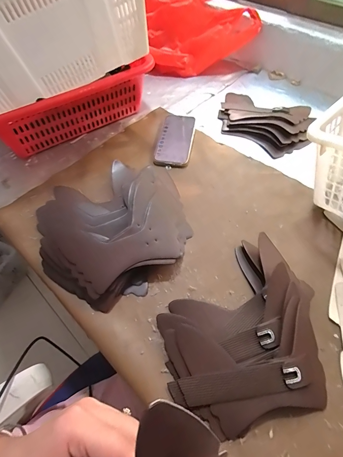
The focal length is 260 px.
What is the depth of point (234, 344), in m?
0.339
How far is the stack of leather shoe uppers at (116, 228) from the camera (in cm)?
45.3
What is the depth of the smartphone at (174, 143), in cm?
59.4
